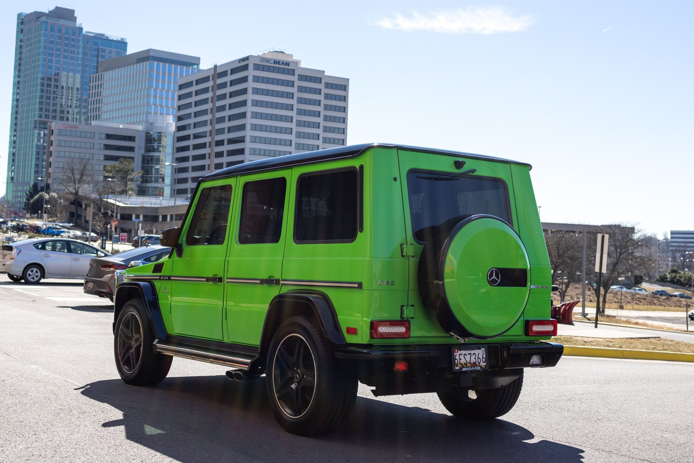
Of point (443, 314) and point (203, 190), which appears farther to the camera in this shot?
point (203, 190)

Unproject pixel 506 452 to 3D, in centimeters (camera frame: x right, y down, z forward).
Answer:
(118, 163, 529)

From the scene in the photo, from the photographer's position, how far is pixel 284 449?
5.10 metres

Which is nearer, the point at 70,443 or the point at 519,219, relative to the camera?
the point at 70,443

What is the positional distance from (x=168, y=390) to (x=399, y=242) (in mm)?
3529

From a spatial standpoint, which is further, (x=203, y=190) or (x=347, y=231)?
(x=203, y=190)

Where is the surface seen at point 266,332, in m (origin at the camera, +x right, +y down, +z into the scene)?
(-0.66, 0.83, 5.88)

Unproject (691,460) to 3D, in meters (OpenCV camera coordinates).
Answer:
(2.55, 1.69, 5.30)

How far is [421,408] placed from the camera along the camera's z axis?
7.08 meters

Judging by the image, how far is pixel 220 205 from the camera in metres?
7.06

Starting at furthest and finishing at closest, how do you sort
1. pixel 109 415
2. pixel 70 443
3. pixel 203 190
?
pixel 203 190 → pixel 109 415 → pixel 70 443

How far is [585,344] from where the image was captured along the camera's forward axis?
14.5 meters

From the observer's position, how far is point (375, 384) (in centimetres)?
514

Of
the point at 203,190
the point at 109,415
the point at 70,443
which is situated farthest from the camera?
the point at 203,190

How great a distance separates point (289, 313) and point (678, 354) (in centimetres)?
1160

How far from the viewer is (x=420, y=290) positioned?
17.4 feet

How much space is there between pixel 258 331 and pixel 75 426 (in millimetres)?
1605

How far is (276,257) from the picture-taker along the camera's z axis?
609 cm

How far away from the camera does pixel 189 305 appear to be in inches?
278

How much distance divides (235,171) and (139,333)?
214cm

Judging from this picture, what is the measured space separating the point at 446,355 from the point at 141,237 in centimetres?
7365

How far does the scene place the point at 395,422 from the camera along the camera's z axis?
6309 millimetres

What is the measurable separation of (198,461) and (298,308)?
1.43 m
